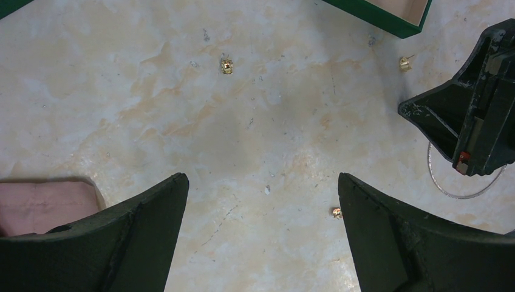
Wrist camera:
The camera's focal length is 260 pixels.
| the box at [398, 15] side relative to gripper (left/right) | right |
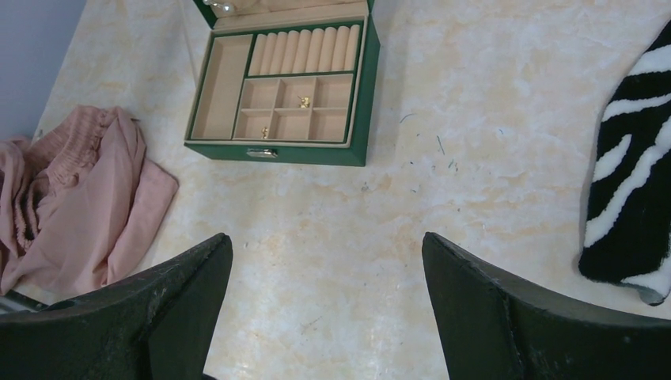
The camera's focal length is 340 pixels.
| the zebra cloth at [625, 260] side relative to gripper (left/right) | right |
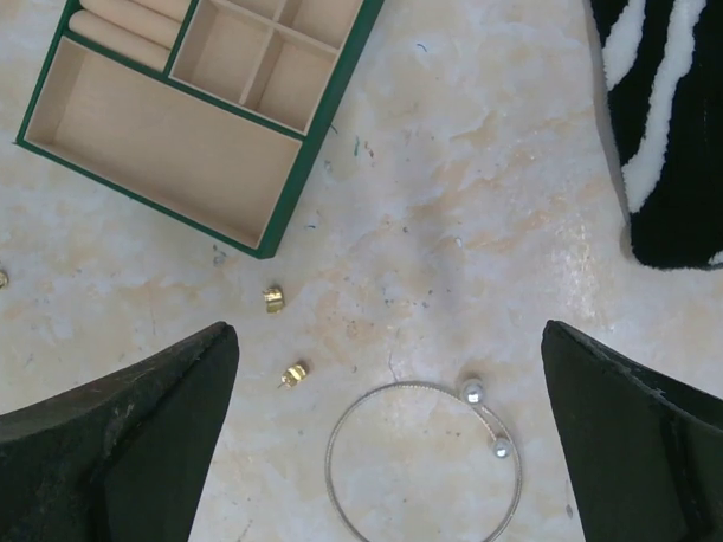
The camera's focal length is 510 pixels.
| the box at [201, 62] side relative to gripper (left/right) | left |
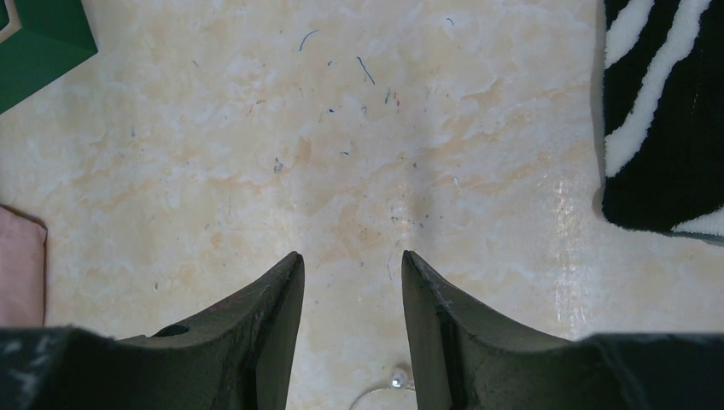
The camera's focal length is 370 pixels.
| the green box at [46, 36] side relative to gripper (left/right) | left |
